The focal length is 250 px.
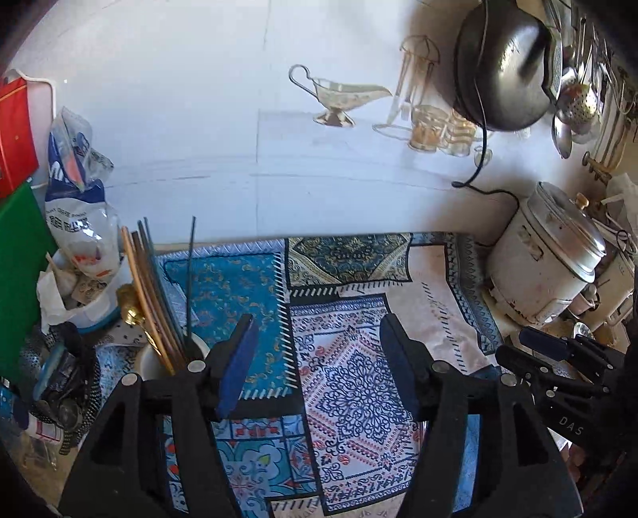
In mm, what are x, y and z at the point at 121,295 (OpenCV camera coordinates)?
(-196, 38, 182)

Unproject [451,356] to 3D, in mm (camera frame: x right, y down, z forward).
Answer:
(226, 170, 351)

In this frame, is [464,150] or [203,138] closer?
[203,138]

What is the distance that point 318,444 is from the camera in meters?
0.243

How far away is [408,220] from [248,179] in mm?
290

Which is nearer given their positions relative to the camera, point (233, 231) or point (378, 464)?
point (378, 464)

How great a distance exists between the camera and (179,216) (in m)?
0.345

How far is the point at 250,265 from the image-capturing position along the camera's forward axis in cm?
42.2

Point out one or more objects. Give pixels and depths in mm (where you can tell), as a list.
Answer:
- cup (153, 363): 208 mm
- black pan (502, 67)

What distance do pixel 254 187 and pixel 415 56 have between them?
296mm

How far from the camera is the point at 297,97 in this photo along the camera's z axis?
0.254 m

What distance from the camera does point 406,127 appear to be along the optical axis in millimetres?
301

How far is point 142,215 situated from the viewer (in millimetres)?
323

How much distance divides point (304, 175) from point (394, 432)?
386mm

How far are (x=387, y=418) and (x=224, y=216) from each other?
38.6 centimetres

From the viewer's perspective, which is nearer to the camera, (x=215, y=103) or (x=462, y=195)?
(x=215, y=103)

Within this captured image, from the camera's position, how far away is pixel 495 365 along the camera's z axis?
1.114 feet

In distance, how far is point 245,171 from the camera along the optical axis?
317 millimetres
